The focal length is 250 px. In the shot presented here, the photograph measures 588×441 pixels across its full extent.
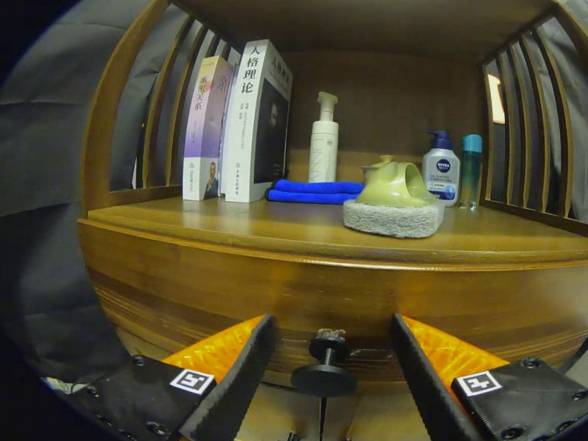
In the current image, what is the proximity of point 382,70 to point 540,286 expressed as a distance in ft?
1.673

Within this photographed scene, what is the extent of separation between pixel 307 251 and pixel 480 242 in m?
0.123

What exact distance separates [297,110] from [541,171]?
448mm

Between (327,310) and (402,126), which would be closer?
(327,310)

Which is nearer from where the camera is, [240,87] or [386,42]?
[240,87]

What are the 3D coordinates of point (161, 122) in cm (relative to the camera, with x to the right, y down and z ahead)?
(-20.2, -15.9, 30.9)

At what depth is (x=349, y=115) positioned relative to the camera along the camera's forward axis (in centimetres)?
44.8

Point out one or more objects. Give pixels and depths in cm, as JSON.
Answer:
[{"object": "folded blue cloth", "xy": [314, 189], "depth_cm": 33.4}, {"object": "lotion bottle", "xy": [441, 172], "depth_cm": 33.7}, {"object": "slim teal bottle", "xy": [471, 171], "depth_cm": 33.2}, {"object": "green handle", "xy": [387, 188], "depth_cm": 17.3}, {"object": "table", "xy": [273, 229], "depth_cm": 18.0}, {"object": "white pump bottle", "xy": [324, 140], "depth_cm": 37.3}]

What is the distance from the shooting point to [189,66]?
1.019ft

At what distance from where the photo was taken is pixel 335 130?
374 mm

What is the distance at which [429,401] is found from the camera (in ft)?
0.205

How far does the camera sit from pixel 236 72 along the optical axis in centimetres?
33.2

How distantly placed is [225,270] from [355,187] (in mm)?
234

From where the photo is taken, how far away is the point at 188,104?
1.123 ft

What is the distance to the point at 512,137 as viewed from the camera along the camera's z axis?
276mm

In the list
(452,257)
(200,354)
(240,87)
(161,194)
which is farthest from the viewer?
(161,194)

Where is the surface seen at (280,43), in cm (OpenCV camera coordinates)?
(-5.4, -42.3, 41.2)

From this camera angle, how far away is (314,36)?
0.373 meters
